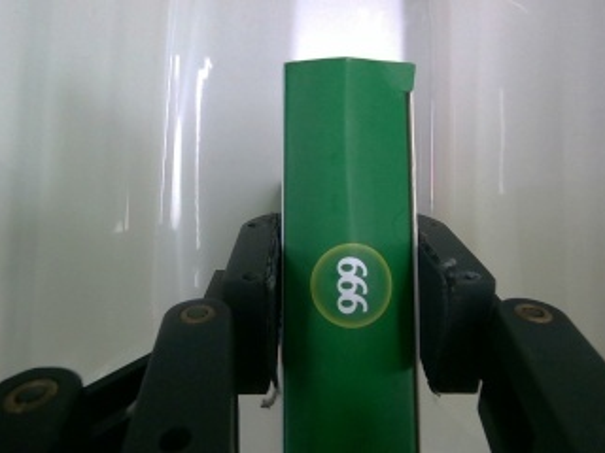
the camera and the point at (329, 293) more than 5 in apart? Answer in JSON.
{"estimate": false}
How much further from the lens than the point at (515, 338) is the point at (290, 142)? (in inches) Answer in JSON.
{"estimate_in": 0.9}
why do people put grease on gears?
it cuts down friction and wear so the gears run smoothly and last longer.
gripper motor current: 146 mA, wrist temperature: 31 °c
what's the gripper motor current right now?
146 mA
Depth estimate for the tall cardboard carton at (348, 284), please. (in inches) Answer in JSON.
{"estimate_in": 3.3}
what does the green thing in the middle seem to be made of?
thin cardboard
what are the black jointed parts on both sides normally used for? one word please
gripping
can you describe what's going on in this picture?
a tall green box with 999 printed in a circle sits between two black gripper fingers. behind it is a shiny, whitish surface with some bright reflections.
